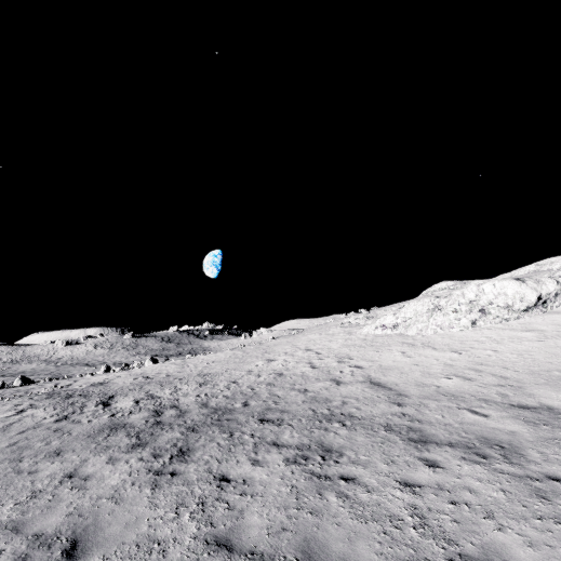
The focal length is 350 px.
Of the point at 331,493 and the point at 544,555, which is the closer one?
the point at 544,555

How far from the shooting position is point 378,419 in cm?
1073

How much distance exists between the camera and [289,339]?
33.5 m

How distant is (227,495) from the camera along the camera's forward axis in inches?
275

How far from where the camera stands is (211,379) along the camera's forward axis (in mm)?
21368

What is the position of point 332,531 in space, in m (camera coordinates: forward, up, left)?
(5.72, -4.36, -0.89)

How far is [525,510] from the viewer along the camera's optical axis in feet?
19.4

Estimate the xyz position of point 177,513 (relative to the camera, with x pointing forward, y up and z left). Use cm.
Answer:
(644, -460, 201)

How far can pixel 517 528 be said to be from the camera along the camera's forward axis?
553 cm

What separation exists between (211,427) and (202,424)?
1.92 ft

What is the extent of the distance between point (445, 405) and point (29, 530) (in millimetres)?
11403

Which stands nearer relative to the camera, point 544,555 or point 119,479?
point 544,555

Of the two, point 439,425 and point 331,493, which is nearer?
point 331,493

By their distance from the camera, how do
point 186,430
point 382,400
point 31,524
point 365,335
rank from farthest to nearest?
1. point 365,335
2. point 382,400
3. point 186,430
4. point 31,524

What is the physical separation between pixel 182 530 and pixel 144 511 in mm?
1151

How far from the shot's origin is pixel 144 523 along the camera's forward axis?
6189mm

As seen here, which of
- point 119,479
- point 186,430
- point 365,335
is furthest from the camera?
point 365,335

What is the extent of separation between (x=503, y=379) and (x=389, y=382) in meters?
4.18

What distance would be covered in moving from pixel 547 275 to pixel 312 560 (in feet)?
83.2

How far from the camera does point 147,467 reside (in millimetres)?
8579

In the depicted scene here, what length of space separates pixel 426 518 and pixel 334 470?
2.30 meters

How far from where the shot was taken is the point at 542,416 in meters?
9.68

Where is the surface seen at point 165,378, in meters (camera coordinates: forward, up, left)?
(24.63, -7.32, 8.37)
